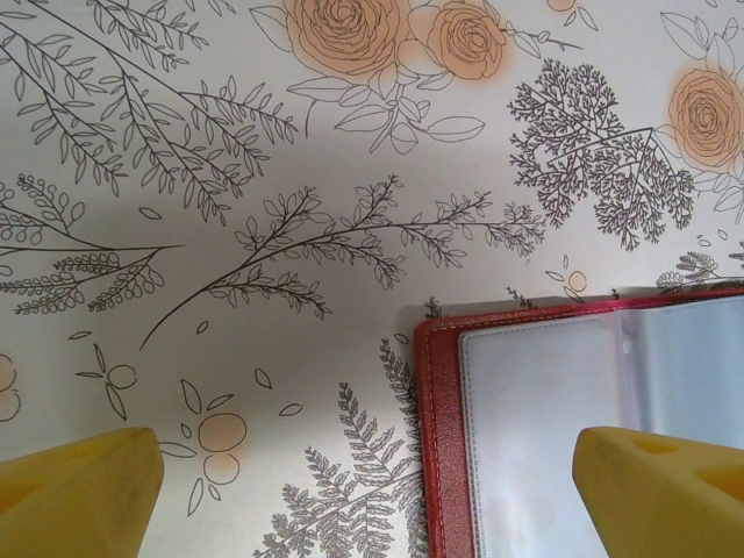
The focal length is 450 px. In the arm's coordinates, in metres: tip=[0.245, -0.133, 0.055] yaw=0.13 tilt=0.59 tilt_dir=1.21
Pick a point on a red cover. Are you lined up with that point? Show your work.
Red cover: at (437, 359)
Spot straight below the gripper: (340, 403)
Error right in the image ≈ 0.028 m
Error up in the image ≈ 0.012 m
Image right, in the arm's axes = (cos(yaw), sin(yaw)) = (cos(0.13), sin(0.13)) = (0.992, 0.130)
Image up, in the arm's axes = (-sin(yaw), cos(yaw)) = (-0.130, 0.992)
Move = error right × image right + error up × image up = 0.028 × (0.992, 0.130) + 0.012 × (-0.130, 0.992) = (0.026, 0.016) m
New position = tip + move = (0.245, -0.133) + (0.026, 0.016) = (0.271, -0.117) m
Length of the move = √(0.026² + 0.016²) = 0.031 m
Lined up (within 0.02 m)? 0.031 ≥ 0.02, so no
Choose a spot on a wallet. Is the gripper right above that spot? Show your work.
Wallet: at (513, 383)
Spot straight below the gripper: (340, 403)
Error right in the image ≈ 0.055 m
Error up in the image ≈ 0.003 m
Image right, in the arm's axes = (cos(yaw), sin(yaw)) = (cos(0.13), sin(0.13)) = (0.992, 0.130)
Image up, in the arm's axes = (-sin(yaw), cos(yaw)) = (-0.130, 0.992)
Move = error right × image right + error up × image up = 0.055 × (0.992, 0.130) + 0.003 × (-0.130, 0.992) = (0.054, 0.010) m
New position = tip + move = (0.245, -0.133) + (0.054, 0.010) = (0.299, -0.123) m
Length of the move = √(0.054² + 0.010²) = 0.055 m
Lined up (within 0.02 m)? 0.055 ≥ 0.02, so no
